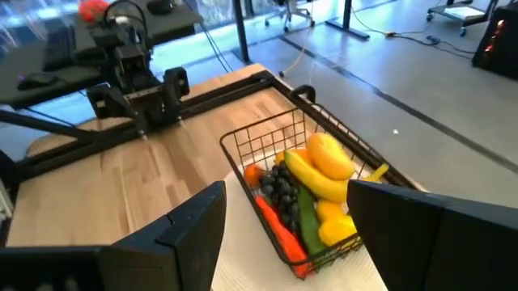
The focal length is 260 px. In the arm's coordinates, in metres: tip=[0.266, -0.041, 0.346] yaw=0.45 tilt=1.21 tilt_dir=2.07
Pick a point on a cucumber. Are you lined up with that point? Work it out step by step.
Cucumber: at (310, 225)
Where the gripper would land if it went straight down: below the picture
Error right in the picture ≈ 0.031 m
Error up in the picture ≈ 0.174 m
Picture right, in the arm's axes = (cos(yaw), sin(yaw)) = (cos(0.45), sin(0.45)) = (0.900, 0.435)
Picture up, in the arm's axes = (-sin(yaw), cos(yaw)) = (-0.435, 0.900)
Move = error right · picture right + error up · picture up = 0.031 · (0.900, 0.435) + 0.174 · (-0.435, 0.900) = (-0.048, 0.170) m
Goal = tip + move = (0.266, -0.041) + (-0.048, 0.170) = (0.218, 0.129) m
Distance to move = √((-0.048)² + 0.170²) = 0.177 m
Lined up (within 0.02 m)? 0.177 ≥ 0.02, so no
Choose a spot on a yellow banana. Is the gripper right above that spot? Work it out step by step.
Yellow banana: at (329, 189)
Where the gripper would land if it went straight down: below the picture
Error right in the picture ≈ 0.070 m
Error up in the picture ≈ 0.221 m
Picture right, in the arm's axes = (cos(yaw), sin(yaw)) = (cos(0.45), sin(0.45)) = (0.900, 0.435)
Picture up, in the arm's axes = (-sin(yaw), cos(yaw)) = (-0.435, 0.900)
Move = error right · picture right + error up · picture up = 0.070 · (0.900, 0.435) + 0.221 · (-0.435, 0.900) = (-0.033, 0.229) m
Goal = tip + move = (0.266, -0.041) + (-0.033, 0.229) = (0.233, 0.188) m
Distance to move = √((-0.033)² + 0.229²) = 0.231 m
Lined up (within 0.02 m)? 0.231 ≥ 0.02, so no
